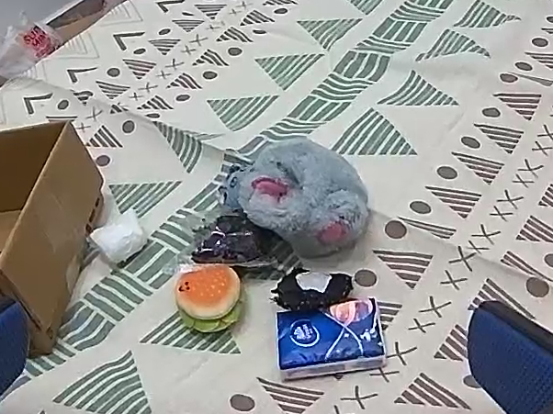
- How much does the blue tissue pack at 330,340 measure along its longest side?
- approximately 0.072 metres
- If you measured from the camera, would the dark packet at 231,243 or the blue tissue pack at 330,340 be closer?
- the blue tissue pack
